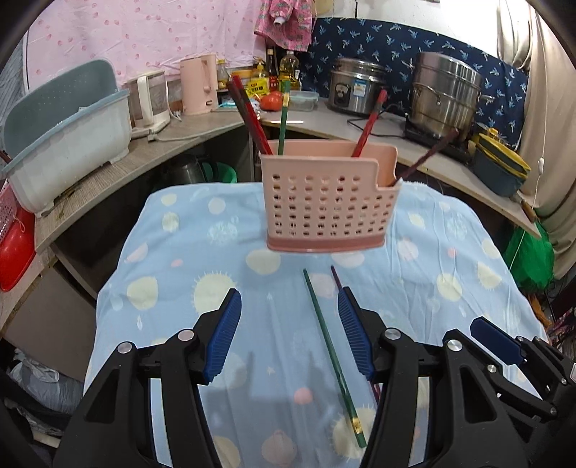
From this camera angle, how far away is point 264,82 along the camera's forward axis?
0.82 meters

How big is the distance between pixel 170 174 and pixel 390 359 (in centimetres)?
78.5

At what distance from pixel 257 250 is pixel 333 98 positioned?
0.82 metres

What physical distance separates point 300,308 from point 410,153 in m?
0.59

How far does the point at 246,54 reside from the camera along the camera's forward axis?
2.884 feet

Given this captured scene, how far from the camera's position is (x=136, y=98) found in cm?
50.3

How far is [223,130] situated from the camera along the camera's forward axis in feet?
1.89

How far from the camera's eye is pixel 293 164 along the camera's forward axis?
234 mm

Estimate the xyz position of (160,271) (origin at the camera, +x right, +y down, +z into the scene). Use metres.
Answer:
(-0.185, 0.055, 0.278)

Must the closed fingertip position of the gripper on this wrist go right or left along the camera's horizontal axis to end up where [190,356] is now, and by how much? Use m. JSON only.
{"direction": "left", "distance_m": 0.036}

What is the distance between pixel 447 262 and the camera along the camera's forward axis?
0.30 meters

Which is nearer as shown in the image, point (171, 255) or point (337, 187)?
point (337, 187)

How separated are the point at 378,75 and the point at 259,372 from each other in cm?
102.4

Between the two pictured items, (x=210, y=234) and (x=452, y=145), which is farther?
(x=452, y=145)

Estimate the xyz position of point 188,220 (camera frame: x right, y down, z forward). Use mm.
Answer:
(-171, -23, 354)

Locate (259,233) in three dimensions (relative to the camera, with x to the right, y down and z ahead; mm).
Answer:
(-46, -1, 352)

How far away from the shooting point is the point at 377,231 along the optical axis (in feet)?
1.02

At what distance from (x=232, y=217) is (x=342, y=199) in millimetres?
191

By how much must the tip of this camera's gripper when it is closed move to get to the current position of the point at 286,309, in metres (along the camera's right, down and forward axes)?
(-0.003, 0.057, 0.126)

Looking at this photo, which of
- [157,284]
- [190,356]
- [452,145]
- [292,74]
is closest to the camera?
[190,356]

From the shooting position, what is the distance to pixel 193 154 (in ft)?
2.31

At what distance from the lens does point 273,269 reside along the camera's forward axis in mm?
298

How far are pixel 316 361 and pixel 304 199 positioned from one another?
0.19 m

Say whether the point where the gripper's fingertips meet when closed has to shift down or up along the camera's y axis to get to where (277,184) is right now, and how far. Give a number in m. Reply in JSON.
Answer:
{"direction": "up", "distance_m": 0.092}

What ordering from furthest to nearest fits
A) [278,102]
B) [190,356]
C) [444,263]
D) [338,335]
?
[278,102] → [444,263] → [338,335] → [190,356]

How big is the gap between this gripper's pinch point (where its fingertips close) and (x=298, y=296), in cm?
14.7
